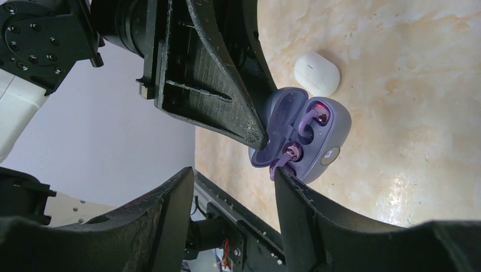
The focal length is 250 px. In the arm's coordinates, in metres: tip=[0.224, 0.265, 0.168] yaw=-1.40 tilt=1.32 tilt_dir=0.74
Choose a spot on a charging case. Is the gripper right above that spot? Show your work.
Charging case: pixel (289, 104)
Where the gripper would land: (391, 167)
Gap right in the image ≈ 0.011 m (measured parallel to the ground, though from here the point appears left of the landing spot)
Gap up in the image ≈ 0.042 m
Image right, in the arm's axes = (cos(yaw), sin(yaw)) = (cos(-1.40), sin(-1.40)) = (0.170, -0.985)
Image up, in the arm's axes = (-sin(yaw), cos(yaw)) = (0.985, 0.170)
Move = gap right * image right + gap up * image up = 0.011 * (0.170, -0.985) + 0.042 * (0.985, 0.170) = (0.043, -0.004) m
Goal = tip + move = (0.224, 0.265) + (0.043, -0.004) = (0.267, 0.261) m
Length of the move = sqrt(0.043^2 + (-0.004)^2) = 0.043 m
Lined up (within 0.02 m)? 0.043 >= 0.02, so no
